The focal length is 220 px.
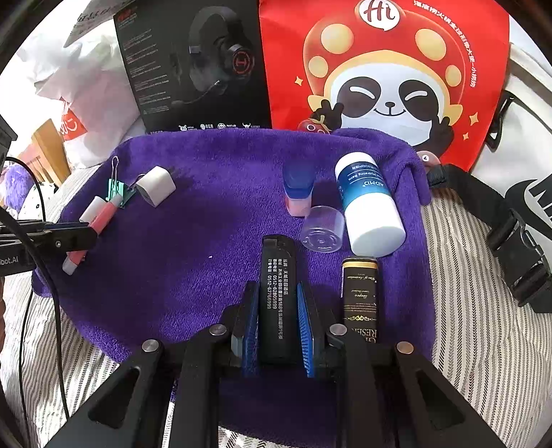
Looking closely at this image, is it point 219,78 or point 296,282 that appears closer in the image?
point 296,282

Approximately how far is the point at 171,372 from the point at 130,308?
9.3 cm

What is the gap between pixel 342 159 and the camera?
159 millimetres

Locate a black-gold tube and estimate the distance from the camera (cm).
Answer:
(360,296), 11.1 cm

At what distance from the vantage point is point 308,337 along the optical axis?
0.076 metres

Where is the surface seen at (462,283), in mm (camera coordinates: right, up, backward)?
(140, -43, -118)

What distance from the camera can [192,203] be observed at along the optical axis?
184 millimetres

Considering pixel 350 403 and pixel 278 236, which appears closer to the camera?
pixel 350 403

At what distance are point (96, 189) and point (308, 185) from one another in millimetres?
242

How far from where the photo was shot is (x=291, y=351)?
0.095 metres

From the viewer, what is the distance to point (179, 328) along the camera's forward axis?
11.6cm

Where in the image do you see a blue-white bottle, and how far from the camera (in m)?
(369, 206), 0.122 m

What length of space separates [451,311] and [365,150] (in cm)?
14.2

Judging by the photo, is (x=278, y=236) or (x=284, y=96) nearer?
(x=278, y=236)

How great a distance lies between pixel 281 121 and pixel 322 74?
0.221 feet

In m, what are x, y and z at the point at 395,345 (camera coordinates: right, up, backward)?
(0.044, -0.044, -0.063)

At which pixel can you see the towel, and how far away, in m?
(187, 267), 0.144 m

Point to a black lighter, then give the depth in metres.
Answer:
(278, 292), 0.114 metres

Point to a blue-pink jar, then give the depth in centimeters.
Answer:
(298, 194), 14.2 centimeters

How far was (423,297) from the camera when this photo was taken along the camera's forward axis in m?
0.087

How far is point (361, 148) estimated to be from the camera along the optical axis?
0.167 metres

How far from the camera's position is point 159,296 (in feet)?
0.428

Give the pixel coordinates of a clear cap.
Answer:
(324,233)
